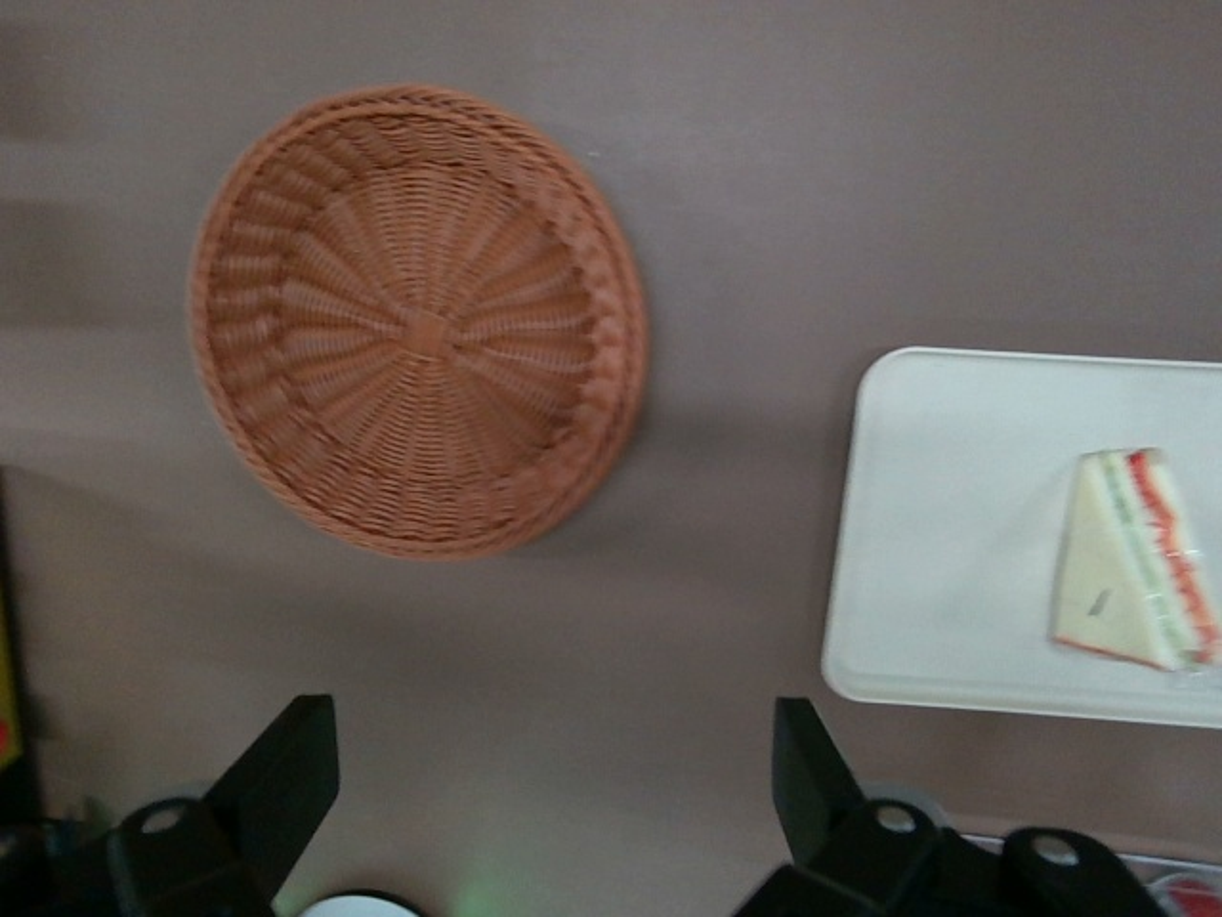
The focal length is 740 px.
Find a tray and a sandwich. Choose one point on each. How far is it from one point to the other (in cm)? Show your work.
Tray: at (936, 533), depth ≈ 52.6 cm
Sandwich: at (1138, 566), depth ≈ 48.0 cm
Gap across the image ≈ 11.5 cm
Depth gap = 52.6 - 48.0 = 4.6 cm
Total distance = √(gap across the image² + depth gap²) = √(11.5² + 4.6²) = 12.4 cm
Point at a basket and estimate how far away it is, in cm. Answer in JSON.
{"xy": [421, 316], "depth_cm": 49.8}
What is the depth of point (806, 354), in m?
0.501
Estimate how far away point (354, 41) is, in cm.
47.0
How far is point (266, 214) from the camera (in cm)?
46.7
